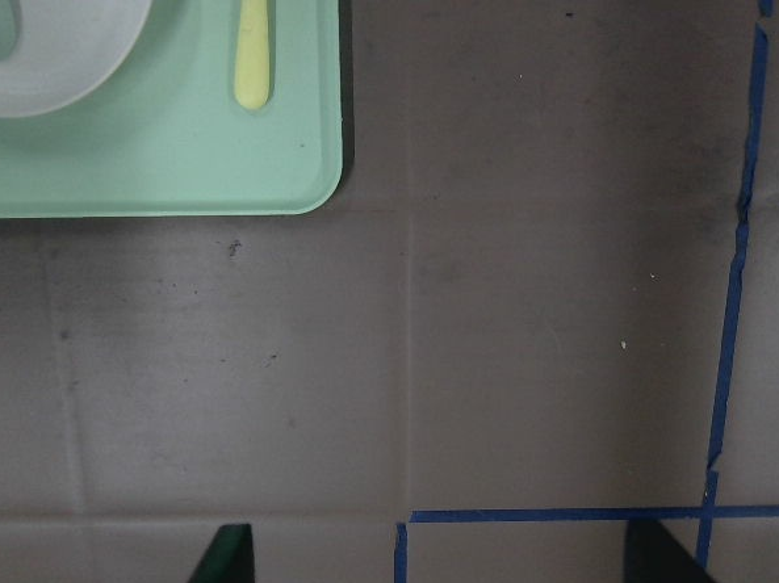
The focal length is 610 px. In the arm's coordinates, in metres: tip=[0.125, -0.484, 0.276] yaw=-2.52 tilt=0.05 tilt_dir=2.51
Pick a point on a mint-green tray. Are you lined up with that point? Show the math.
Mint-green tray: pixel (160, 143)
Spot straight below the gripper: (403, 338)
Offset right in the picture: about -0.159 m
Offset up in the picture: about 0.137 m
Picture right, in the arm's axes = (cos(yaw), sin(yaw)) = (cos(-2.52), sin(-2.52)) = (-0.813, -0.582)
Picture up, in the arm's axes = (-sin(yaw), cos(yaw)) = (0.582, -0.813)
Move = offset right * picture right + offset up * picture up = -0.159 * (-0.813, -0.582) + 0.137 * (0.582, -0.813) = (0.209, -0.019) m
Goal = tip + move = (0.125, -0.484) + (0.209, -0.019) = (0.334, -0.503) m
Distance to move = sqrt(0.209^2 + (-0.019)^2) = 0.210 m
Lined up (within 0.02 m)? 0.210 >= 0.02, so no
